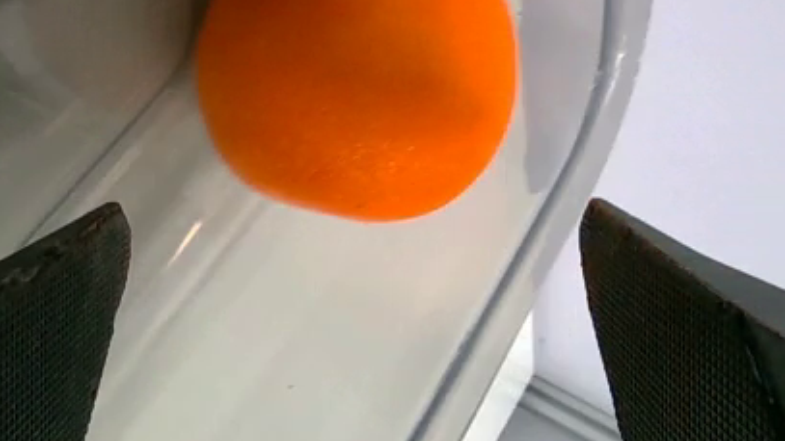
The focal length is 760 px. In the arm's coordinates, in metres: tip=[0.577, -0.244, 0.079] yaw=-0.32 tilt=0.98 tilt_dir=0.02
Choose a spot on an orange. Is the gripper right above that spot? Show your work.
Orange: at (355, 56)
Where the gripper would land: (280, 173)
Gap right in the picture: about 0.016 m
Gap up in the picture: about 0.023 m
Picture right, in the arm's axes = (cos(yaw), sin(yaw)) = (cos(-0.32), sin(-0.32)) = (0.949, -0.315)
Picture up, in the arm's axes = (-sin(yaw), cos(yaw)) = (0.315, 0.949)
Move = gap right * picture right + gap up * picture up = 0.016 * (0.949, -0.315) + 0.023 * (0.315, 0.949) = (0.022, 0.017) m
Goal = tip + move = (0.577, -0.244) + (0.022, 0.017) = (0.599, -0.227) m
Distance to move = sqrt(0.022^2 + 0.017^2) = 0.028 m
Lined up (within 0.02 m)? 0.028 >= 0.02, so no
